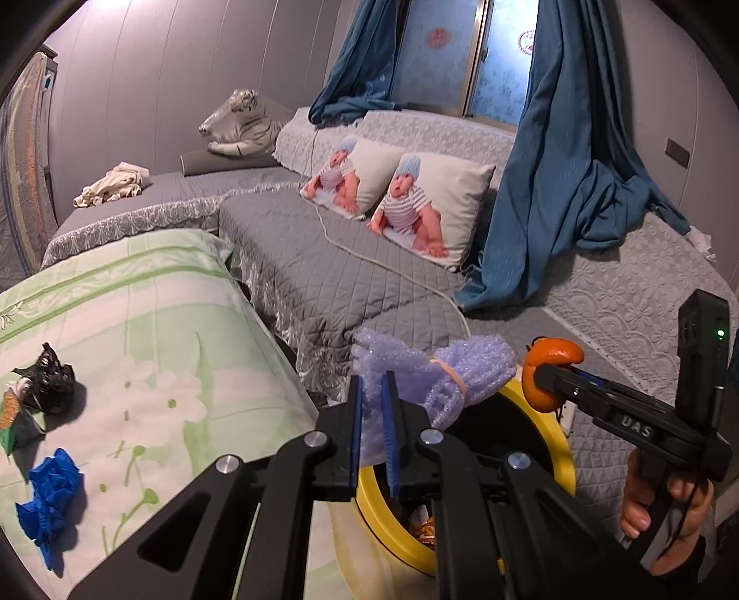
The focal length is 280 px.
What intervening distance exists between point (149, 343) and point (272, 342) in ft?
0.631

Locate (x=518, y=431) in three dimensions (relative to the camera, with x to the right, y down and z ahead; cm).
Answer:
(20.5, 16.2, 32.9)

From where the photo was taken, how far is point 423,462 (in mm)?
71

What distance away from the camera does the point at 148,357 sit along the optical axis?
234mm

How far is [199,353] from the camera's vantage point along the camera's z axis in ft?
0.846

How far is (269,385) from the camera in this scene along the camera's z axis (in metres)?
0.270

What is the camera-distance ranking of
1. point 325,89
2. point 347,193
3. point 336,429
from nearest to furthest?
point 336,429 → point 347,193 → point 325,89

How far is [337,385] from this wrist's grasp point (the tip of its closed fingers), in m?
0.519

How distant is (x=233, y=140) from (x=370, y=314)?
71.10 inches

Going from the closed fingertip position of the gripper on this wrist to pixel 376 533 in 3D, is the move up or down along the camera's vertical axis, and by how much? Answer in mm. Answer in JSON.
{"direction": "down", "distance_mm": 139}

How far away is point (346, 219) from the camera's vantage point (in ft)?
3.428

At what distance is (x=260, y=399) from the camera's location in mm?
244

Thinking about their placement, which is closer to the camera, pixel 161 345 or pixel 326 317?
pixel 161 345

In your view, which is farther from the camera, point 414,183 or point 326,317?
point 414,183

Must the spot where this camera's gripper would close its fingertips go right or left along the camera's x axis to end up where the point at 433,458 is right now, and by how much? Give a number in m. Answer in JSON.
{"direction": "right", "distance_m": 0.018}

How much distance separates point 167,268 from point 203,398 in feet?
0.866

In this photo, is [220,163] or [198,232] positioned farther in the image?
[220,163]

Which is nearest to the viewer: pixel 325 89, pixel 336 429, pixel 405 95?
pixel 336 429

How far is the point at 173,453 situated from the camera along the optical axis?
0.553 feet

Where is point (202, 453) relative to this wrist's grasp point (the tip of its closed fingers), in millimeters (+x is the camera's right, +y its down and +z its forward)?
(-133, 76, 47)

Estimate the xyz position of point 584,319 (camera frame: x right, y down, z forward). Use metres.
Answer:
(0.673, 0.016, 0.706)

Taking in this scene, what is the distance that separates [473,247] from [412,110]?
1.147 meters

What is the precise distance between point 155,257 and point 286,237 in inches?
18.21

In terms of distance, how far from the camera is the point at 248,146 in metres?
1.606

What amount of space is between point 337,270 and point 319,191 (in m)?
0.614

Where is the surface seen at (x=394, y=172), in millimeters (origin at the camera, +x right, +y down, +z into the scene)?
(99, -568, 1038)

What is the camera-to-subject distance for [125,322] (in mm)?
258
